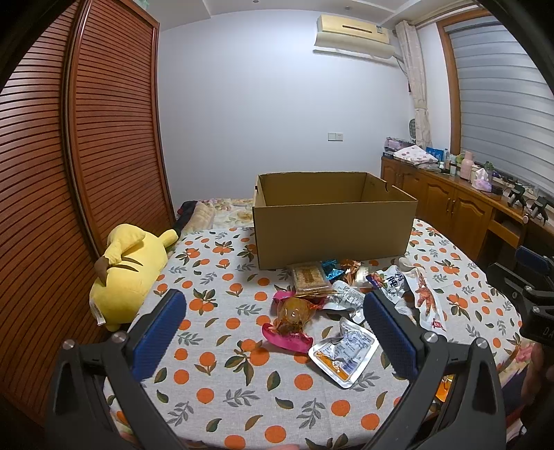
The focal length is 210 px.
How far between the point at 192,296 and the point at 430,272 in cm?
43.6

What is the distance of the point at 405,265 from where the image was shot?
0.32 meters

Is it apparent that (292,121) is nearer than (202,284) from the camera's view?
No

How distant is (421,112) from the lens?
153.2 cm

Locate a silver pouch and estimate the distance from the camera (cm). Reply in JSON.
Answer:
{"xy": [342, 353], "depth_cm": 20.3}

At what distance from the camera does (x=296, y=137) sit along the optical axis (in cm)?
203.1

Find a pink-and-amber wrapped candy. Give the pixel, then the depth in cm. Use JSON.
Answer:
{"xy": [291, 322], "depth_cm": 23.4}

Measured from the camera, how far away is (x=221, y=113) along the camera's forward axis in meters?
1.85

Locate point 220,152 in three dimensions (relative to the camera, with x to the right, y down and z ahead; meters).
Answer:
(-0.572, -0.793, 2.035)

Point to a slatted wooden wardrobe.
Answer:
(69, 173)

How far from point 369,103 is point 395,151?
602mm

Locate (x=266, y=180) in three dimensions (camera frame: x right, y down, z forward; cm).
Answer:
(-2.4, -12.5, 53.3)

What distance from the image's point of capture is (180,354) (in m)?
0.22

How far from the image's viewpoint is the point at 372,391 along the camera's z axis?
0.537ft

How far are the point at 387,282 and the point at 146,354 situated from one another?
32.8cm

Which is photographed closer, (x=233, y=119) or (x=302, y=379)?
(x=302, y=379)

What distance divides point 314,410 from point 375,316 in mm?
154

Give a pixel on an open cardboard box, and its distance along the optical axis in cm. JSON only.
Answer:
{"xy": [332, 232], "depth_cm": 34.7}

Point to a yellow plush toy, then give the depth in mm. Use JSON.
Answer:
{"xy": [128, 273], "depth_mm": 447}

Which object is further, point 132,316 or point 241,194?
point 241,194

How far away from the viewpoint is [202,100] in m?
1.77

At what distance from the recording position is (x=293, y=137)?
202.6 centimetres
